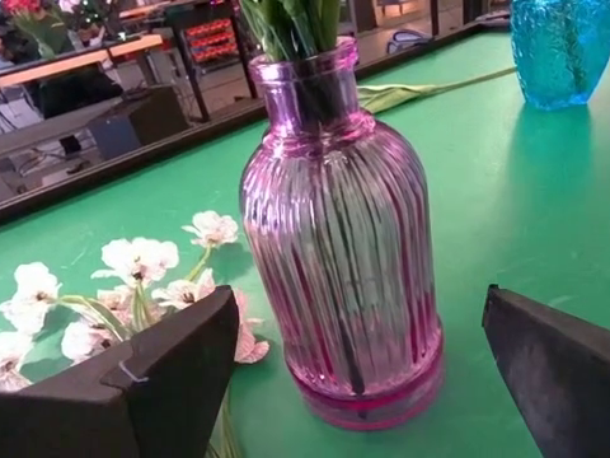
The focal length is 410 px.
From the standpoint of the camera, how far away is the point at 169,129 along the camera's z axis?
2.536m

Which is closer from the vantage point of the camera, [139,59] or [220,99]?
[139,59]

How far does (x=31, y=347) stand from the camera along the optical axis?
0.229m

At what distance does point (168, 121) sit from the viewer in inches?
99.72

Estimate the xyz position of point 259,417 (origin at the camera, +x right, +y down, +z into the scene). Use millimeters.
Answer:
(-18, 77, 168)

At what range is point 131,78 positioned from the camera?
9.429ft

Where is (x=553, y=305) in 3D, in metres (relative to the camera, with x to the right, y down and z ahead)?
(0.113, 0.035, 0.179)

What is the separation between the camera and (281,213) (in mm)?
115

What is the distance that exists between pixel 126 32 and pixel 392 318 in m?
3.439

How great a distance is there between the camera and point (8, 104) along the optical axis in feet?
9.024

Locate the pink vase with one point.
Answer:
(342, 242)

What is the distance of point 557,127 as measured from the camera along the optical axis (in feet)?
1.072

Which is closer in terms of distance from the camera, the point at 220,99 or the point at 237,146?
the point at 237,146

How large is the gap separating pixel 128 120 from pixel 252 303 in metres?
2.181

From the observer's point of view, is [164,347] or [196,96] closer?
[164,347]

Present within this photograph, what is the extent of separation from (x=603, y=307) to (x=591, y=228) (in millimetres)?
62

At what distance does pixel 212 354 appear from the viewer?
0.087 m

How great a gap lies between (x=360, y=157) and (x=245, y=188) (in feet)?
0.125
